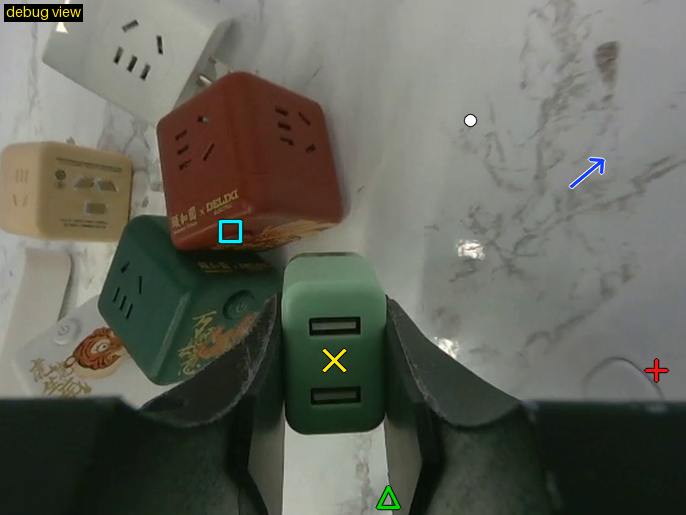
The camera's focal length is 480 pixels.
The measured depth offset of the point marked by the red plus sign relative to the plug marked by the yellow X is 3 centimetres.
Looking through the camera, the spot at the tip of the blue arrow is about 15 centimetres away.
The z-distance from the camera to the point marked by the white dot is 18 centimetres.
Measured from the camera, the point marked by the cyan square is 18 centimetres away.
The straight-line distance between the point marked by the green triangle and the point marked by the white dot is 16 centimetres.
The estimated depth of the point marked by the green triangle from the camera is 20 centimetres.
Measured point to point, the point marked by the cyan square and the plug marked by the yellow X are 8 centimetres apart.
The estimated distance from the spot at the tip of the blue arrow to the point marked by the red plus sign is 7 centimetres.
